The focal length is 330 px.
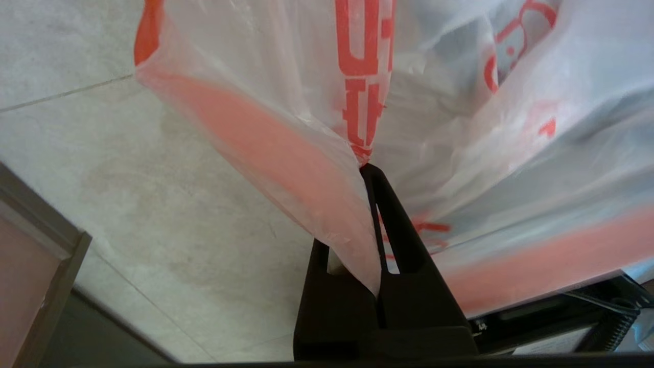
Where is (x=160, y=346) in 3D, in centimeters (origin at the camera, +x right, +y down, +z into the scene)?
(-31.2, 30.4, 63.2)

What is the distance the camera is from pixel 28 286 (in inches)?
13.97

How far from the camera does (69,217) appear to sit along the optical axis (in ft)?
1.356

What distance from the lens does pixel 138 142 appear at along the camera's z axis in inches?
14.53

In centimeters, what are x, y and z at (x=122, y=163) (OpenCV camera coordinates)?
(-23.1, -2.7, 38.2)

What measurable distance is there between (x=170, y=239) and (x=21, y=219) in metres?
0.160

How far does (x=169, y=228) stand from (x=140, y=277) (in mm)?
116

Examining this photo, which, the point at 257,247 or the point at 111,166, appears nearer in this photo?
the point at 111,166

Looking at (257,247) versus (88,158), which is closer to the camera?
(88,158)

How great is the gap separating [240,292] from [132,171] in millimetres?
285

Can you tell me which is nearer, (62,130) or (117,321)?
(62,130)

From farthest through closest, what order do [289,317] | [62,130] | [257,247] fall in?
1. [289,317]
2. [257,247]
3. [62,130]

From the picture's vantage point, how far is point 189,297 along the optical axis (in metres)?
0.556

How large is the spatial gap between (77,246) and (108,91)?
0.692ft

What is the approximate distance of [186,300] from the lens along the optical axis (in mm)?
560

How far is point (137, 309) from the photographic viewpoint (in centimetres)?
55.0

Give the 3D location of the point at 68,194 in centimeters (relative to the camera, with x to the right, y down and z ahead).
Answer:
(-30.3, 0.9, 39.4)

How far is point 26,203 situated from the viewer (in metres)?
0.366

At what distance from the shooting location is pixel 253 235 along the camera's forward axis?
494mm

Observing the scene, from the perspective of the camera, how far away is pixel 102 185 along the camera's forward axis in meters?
0.394

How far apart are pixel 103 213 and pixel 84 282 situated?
0.150 metres

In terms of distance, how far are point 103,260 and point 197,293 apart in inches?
5.91

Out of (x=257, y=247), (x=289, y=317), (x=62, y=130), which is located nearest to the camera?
(x=62, y=130)
